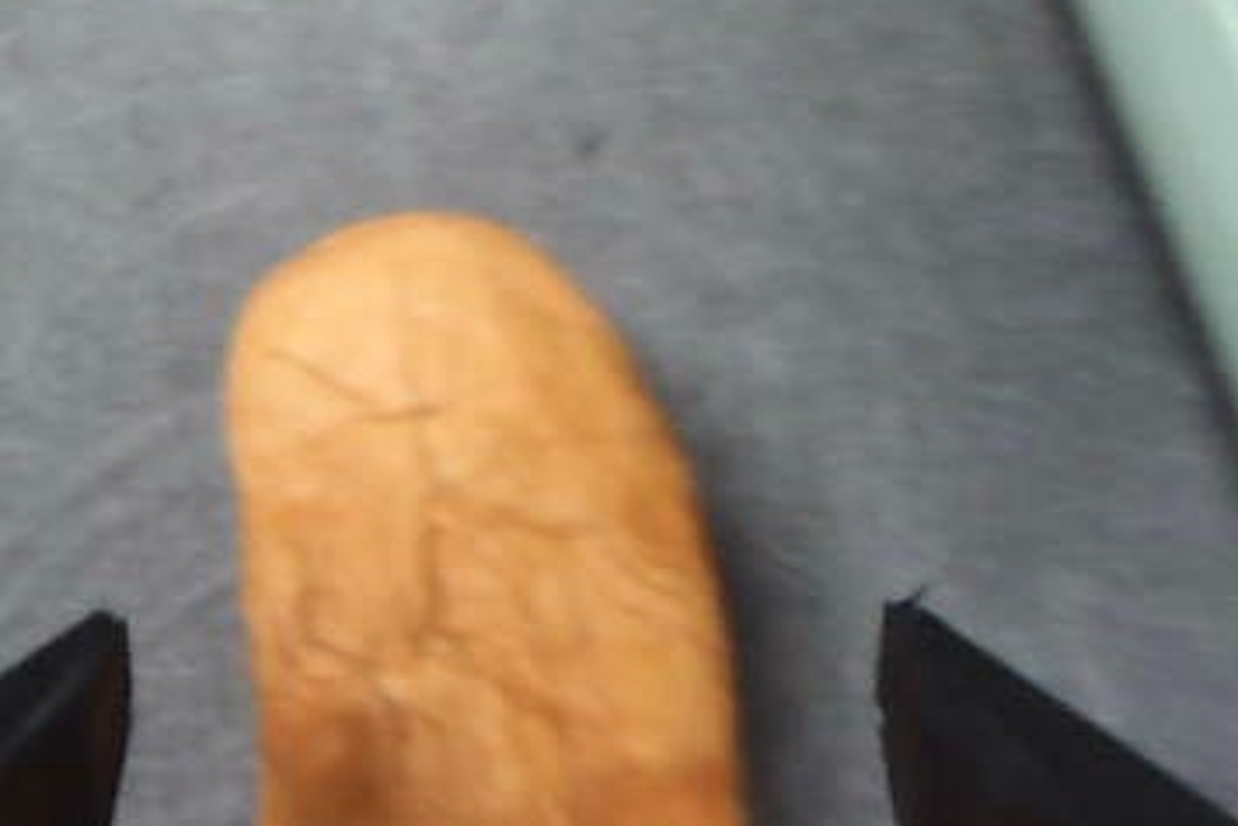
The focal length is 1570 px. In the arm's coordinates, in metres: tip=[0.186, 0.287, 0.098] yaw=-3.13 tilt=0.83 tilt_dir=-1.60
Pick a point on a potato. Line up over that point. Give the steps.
Potato: pixel (482, 643)
Spot straight below the gripper: (497, 720)
Gap right in the image ≈ -0.001 m
Gap up in the image ≈ 0.007 m
Image right, in the arm's axes = (cos(yaw), sin(yaw)) = (cos(-3.13), sin(-3.13)) = (-1.000, -0.012)
Image up, in the arm's axes = (-sin(yaw), cos(yaw)) = (0.012, -1.000)
Move = gap right × image right + gap up × image up = -0.001 × (-1.000, -0.012) + 0.007 × (0.012, -1.000) = (0.001, -0.007) m
Goal = tip + move = (0.186, 0.287) + (0.001, -0.007) = (0.187, 0.280) m
Distance to move = √(0.001² + (-0.007)²) = 0.007 m
Already lined up (within 0.02 m)? 0.007 < 0.02, so yes
